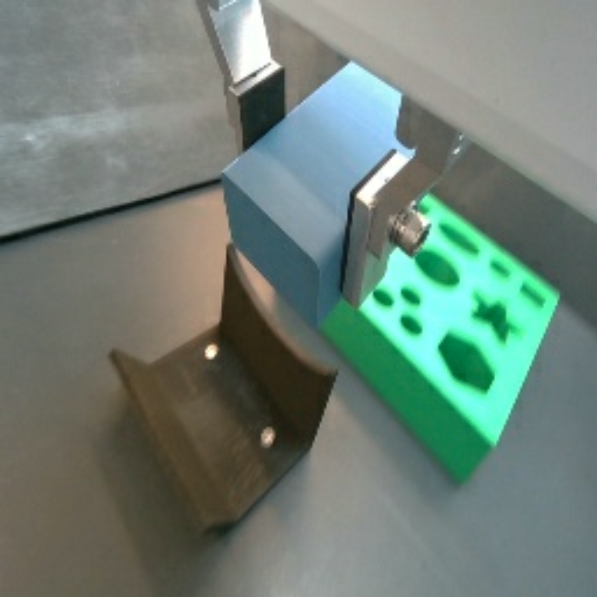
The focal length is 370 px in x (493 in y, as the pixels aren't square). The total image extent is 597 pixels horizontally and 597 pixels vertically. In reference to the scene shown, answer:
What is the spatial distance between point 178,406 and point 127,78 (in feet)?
1.003

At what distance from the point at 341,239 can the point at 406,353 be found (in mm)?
206

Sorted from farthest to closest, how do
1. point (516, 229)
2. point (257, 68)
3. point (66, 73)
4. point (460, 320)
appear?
point (516, 229) > point (66, 73) > point (460, 320) > point (257, 68)

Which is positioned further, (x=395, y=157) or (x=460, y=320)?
(x=460, y=320)

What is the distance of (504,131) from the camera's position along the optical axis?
6.5cm

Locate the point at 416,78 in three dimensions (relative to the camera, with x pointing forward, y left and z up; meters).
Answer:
(0.073, -0.025, 0.034)

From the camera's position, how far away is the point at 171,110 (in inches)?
17.53

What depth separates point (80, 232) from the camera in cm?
37.2

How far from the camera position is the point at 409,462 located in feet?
0.998

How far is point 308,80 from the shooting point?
0.600m

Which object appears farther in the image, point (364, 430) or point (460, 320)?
point (460, 320)

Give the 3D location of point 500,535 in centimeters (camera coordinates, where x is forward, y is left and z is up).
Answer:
(28.5, -16.5, -14.1)

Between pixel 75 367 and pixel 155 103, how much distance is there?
262 mm

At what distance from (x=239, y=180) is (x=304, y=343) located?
0.232m

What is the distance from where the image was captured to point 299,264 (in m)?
0.126

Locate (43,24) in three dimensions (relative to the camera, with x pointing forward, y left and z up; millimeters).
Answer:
(370, 255, 211)

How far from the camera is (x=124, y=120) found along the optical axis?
410 mm

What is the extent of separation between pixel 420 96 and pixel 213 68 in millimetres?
480

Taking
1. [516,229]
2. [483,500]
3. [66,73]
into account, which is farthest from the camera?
[516,229]

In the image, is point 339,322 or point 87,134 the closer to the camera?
point 339,322

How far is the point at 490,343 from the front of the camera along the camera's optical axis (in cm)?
33.7

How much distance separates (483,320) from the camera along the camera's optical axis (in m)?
0.382

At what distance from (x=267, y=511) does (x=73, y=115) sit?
1.165 ft
